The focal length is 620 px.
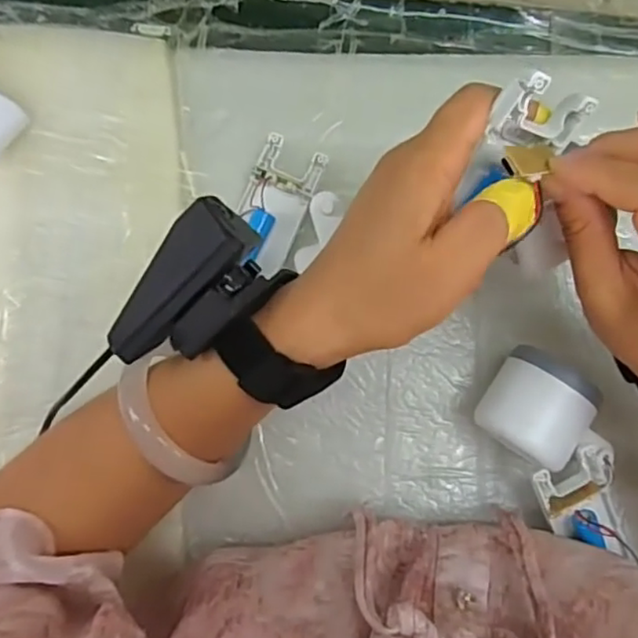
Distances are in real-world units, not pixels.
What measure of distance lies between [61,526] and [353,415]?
166mm

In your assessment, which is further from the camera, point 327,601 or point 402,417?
point 402,417

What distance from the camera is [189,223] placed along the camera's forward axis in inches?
9.83

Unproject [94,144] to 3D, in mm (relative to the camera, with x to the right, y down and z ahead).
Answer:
(-131, -105, 386)

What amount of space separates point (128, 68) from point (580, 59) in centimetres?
28.8

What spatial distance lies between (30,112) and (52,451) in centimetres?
20.6

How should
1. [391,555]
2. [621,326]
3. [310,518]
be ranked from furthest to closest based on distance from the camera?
[310,518] > [391,555] > [621,326]

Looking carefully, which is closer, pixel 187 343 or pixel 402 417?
pixel 187 343

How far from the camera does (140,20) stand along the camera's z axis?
39.9 centimetres

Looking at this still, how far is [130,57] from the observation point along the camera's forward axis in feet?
1.286

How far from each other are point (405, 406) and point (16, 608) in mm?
218

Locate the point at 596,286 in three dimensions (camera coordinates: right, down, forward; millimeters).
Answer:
(118, -14, 251)

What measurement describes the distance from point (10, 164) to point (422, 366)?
26.9 centimetres

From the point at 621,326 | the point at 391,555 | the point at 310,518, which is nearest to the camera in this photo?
the point at 621,326

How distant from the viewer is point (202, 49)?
396mm

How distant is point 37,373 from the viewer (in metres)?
0.382

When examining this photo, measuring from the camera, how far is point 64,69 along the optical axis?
1.282 ft

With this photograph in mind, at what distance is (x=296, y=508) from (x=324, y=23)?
307 mm

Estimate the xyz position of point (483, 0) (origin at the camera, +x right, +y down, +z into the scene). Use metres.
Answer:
(0.110, -0.211, 0.395)

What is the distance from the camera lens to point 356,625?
0.264 meters

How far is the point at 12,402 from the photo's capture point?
1.245 ft

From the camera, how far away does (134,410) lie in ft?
0.914
